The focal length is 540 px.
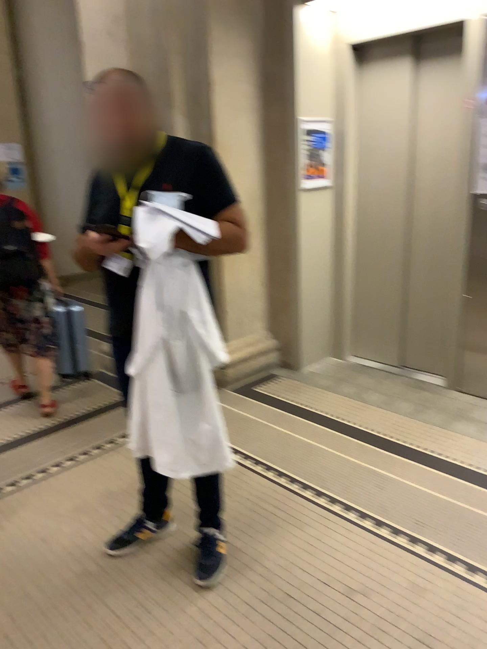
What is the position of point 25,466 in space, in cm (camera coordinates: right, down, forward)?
(-116, 76, 286)

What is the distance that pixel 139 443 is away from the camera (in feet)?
5.90

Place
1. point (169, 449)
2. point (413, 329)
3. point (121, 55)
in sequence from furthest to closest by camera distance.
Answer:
point (413, 329) > point (121, 55) > point (169, 449)

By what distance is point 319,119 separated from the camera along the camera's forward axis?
12.1 feet

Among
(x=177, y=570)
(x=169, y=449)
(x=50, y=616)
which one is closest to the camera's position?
(x=169, y=449)

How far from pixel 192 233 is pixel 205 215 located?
0.18 m

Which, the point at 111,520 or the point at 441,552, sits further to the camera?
the point at 111,520

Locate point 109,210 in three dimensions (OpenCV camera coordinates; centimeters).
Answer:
(-46, -38, 185)

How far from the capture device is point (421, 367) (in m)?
3.87

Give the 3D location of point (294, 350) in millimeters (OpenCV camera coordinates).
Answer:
(370, 203, 4027)

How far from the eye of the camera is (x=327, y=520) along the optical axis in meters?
2.33

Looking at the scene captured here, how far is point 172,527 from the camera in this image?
89.6 inches

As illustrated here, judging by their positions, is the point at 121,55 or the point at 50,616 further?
the point at 121,55

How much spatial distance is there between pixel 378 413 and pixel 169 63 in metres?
2.46

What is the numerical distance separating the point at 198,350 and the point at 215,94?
219 centimetres

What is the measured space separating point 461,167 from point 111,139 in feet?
8.02

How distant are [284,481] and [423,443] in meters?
0.83

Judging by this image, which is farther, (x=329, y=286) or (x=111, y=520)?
(x=329, y=286)

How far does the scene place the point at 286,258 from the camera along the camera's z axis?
12.5 ft

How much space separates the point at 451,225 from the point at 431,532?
202 centimetres

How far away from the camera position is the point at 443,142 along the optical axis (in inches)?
133

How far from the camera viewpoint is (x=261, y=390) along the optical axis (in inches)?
147

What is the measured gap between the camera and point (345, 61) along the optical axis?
3.62 meters
